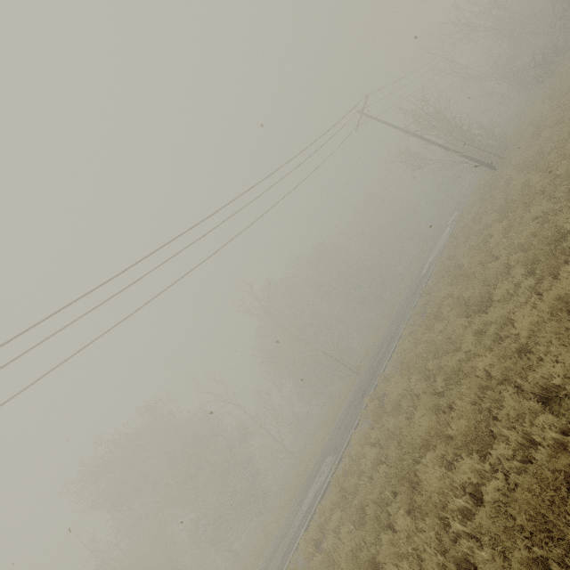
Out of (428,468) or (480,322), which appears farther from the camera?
(480,322)

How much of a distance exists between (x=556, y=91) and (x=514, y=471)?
2283cm

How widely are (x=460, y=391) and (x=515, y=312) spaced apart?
8.10ft

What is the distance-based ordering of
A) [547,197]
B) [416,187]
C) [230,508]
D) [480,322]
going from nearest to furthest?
[480,322] → [547,197] → [230,508] → [416,187]

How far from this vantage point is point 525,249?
9.02 meters

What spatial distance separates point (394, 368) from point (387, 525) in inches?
378

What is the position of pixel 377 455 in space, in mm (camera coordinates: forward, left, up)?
(9227, -2984, -5522)

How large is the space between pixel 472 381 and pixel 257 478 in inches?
1348

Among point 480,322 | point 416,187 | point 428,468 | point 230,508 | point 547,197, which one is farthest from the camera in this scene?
point 416,187

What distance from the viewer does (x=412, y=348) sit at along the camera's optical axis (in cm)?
1410

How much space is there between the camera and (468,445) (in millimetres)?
5520

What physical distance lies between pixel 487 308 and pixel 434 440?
4.67 m

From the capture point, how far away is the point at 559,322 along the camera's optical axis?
18.0ft

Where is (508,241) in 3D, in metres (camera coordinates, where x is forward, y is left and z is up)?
(10.46, -8.22, 1.59)

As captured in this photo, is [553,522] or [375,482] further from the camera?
[375,482]

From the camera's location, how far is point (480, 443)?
5465 mm

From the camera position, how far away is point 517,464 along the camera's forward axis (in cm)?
453

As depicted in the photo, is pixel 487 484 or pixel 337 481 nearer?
pixel 487 484

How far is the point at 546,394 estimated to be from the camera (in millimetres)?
5168

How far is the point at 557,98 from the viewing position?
17.0 metres
